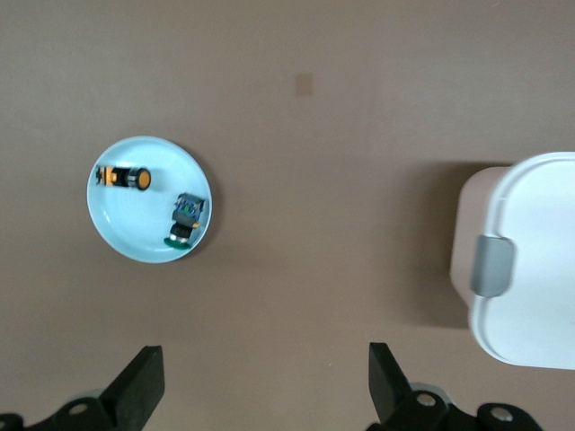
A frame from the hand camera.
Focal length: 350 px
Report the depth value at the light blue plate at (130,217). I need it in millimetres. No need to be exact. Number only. 527
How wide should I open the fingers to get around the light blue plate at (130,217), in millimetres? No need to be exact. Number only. 183
